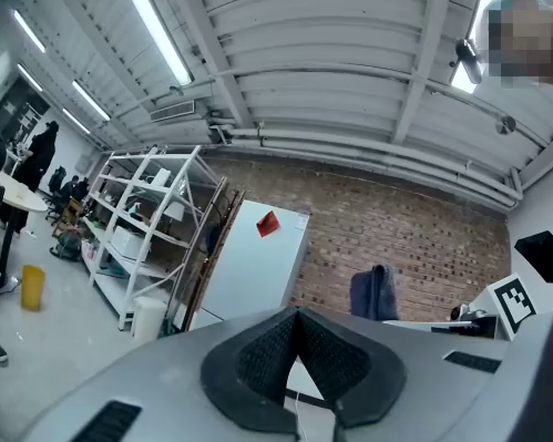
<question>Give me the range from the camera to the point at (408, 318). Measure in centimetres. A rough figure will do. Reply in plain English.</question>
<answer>The point at (408, 318) is at a depth of 112 centimetres.</answer>
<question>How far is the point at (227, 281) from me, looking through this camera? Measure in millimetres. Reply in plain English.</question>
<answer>In camera coordinates, the point at (227, 281) has a depth of 1063 millimetres.</answer>
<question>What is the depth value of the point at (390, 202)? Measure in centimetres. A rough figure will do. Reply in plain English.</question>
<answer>In camera coordinates, the point at (390, 202) has a depth of 159 centimetres.</answer>
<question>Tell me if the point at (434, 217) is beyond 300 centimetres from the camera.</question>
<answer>no</answer>
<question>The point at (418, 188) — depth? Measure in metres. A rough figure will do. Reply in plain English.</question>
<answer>The camera sees the point at (418, 188) at a depth of 1.55 metres.</answer>
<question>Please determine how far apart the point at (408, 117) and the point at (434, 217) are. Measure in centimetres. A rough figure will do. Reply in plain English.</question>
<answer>The distance separating the point at (408, 117) and the point at (434, 217) is roughly 109 centimetres.</answer>
